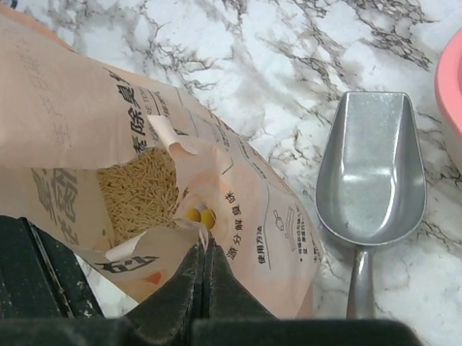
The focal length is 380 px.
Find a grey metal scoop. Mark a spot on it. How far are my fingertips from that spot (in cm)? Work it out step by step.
Where the fingertips would meet: at (207, 254), depth ≈ 14.9 cm
Grey metal scoop: at (370, 187), depth ≈ 32.6 cm
Ahead = object depth − fingertip depth = 32.6 − 14.9 = 17.7 cm
Right of the fingertips ≈ 13.2 cm
Down from the fingertips ≈ -3.3 cm
Straight-line distance = √(ahead² + right² + down²) = √(17.7² + 13.2² + (-3.3)²) = 22.3 cm
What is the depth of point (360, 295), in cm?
28.7
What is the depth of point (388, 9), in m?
0.382
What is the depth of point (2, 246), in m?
0.402
